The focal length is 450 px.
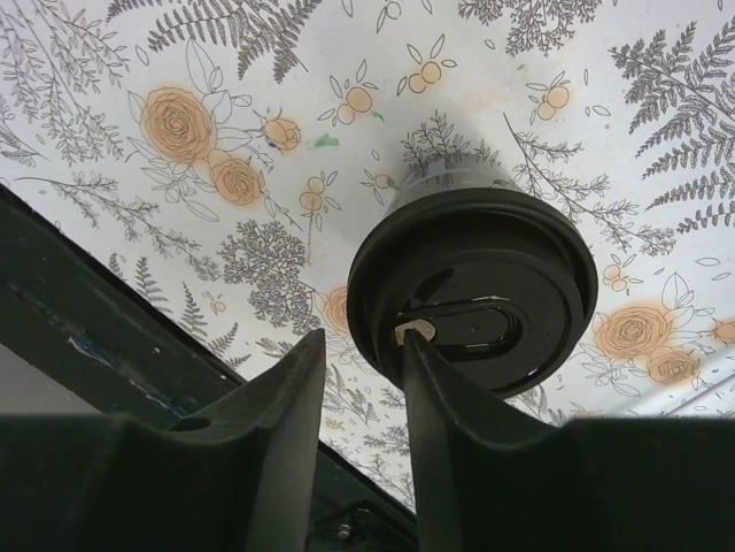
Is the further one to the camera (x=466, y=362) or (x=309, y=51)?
(x=309, y=51)

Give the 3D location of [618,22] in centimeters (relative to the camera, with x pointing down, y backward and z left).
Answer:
(-11.2, -19.4, -10.9)

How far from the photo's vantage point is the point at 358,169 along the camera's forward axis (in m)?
0.241

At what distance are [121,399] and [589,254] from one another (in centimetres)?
36.1

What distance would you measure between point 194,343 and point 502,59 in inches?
10.44

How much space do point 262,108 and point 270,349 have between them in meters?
0.161

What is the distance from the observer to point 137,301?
30.9 centimetres

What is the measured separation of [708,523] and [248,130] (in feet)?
0.799

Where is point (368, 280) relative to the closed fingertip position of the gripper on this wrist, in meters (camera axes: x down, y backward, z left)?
(-0.019, -0.003, -0.001)

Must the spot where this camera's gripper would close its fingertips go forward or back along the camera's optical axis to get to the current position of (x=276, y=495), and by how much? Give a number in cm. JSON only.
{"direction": "back", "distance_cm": 8.5}

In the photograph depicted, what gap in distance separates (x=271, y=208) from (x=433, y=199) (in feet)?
0.457

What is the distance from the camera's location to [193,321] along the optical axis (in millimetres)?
310

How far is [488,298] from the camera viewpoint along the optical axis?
14.6cm

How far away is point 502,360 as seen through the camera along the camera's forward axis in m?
0.159

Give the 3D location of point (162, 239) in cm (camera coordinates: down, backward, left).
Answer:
(-2.6, -27.8, 12.7)

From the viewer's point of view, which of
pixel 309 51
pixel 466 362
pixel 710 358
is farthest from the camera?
pixel 710 358

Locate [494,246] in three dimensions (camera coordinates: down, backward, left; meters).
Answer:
(-0.010, -0.135, -0.038)

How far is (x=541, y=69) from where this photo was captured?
0.678 ft

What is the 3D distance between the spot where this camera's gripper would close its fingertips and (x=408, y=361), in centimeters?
2.5

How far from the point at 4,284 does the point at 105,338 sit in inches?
2.96

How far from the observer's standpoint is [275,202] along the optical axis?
0.257 m

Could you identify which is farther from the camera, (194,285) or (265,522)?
(194,285)

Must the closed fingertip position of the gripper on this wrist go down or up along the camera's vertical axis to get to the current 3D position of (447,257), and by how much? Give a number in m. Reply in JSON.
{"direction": "up", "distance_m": 0.026}

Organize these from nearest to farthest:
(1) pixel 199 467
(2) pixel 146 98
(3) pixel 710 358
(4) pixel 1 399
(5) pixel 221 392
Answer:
(1) pixel 199 467 < (2) pixel 146 98 < (3) pixel 710 358 < (5) pixel 221 392 < (4) pixel 1 399

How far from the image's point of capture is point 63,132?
248mm

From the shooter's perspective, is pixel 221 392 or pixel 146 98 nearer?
pixel 146 98

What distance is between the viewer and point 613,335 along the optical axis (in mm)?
279
